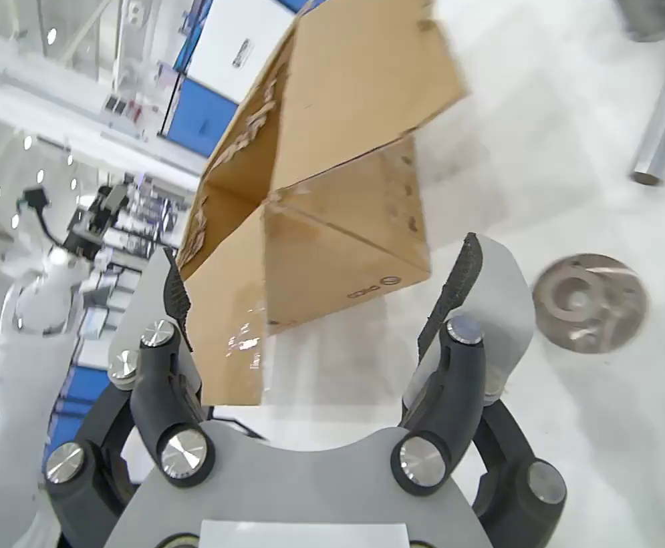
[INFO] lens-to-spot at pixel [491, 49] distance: 11.3 inches
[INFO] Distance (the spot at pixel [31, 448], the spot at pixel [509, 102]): 30.7 inches
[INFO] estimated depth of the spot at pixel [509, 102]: 10.2 inches
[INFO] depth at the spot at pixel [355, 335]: 13.8 inches
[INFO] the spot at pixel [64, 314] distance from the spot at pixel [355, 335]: 19.3 inches
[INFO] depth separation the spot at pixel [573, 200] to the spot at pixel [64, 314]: 11.8 inches
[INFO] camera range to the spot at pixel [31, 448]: 18.7 inches
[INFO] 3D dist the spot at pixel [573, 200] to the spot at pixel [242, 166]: 18.0 inches
